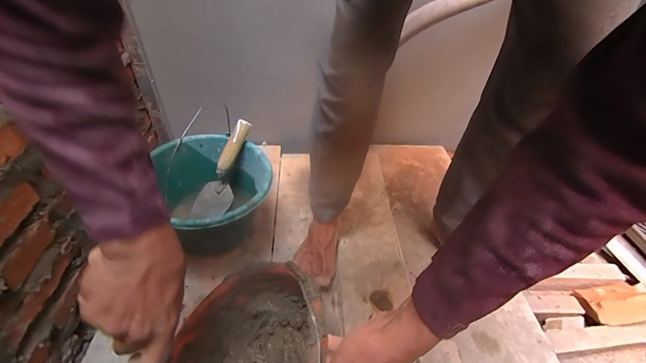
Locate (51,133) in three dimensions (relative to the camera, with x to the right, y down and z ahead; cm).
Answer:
(-18.8, -3.3, 20.7)

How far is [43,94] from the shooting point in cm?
19.8

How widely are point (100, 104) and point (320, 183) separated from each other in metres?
0.397

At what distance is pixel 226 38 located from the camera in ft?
2.450

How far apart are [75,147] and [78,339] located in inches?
20.17

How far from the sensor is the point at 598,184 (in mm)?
197

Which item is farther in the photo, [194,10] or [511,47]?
[194,10]

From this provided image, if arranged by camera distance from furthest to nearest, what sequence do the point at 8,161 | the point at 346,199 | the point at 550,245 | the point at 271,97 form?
1. the point at 271,97
2. the point at 346,199
3. the point at 8,161
4. the point at 550,245

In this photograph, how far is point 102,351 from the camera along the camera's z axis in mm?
518

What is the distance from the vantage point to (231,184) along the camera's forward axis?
713mm

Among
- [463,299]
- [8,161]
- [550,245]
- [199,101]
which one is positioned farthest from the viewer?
[199,101]

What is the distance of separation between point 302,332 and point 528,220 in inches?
13.86

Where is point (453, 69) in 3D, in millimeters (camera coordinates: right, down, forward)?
(385, -331, 886)

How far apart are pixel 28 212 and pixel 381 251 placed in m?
0.636

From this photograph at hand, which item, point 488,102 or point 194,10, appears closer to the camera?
point 488,102

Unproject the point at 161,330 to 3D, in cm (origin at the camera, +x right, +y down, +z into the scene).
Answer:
(-15.1, 13.9, 28.0)

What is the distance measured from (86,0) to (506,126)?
1.645ft

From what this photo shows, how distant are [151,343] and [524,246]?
13.09 inches

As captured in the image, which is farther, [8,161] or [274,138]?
[274,138]

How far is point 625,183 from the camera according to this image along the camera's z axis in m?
0.190

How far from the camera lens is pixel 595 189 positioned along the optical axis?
198 millimetres

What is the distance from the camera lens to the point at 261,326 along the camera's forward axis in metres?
0.476

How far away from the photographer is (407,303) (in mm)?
281
